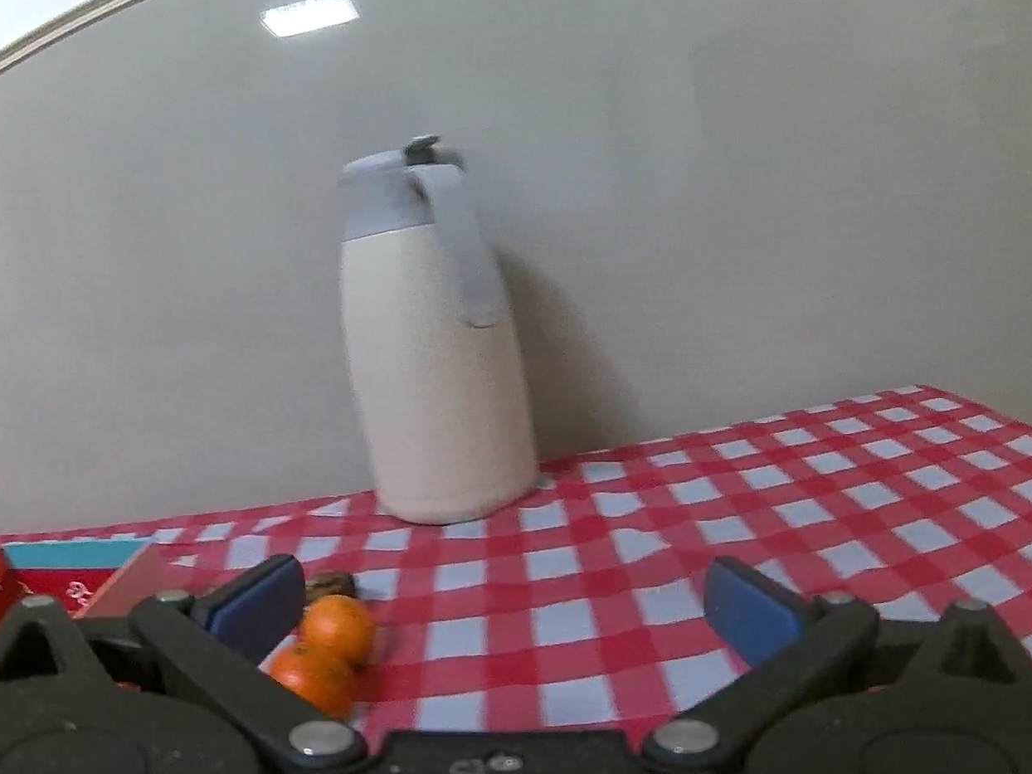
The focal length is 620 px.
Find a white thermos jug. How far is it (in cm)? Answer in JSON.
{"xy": [427, 321], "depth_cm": 40.2}
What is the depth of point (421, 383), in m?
0.413
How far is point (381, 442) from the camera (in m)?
0.436
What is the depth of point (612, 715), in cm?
23.4
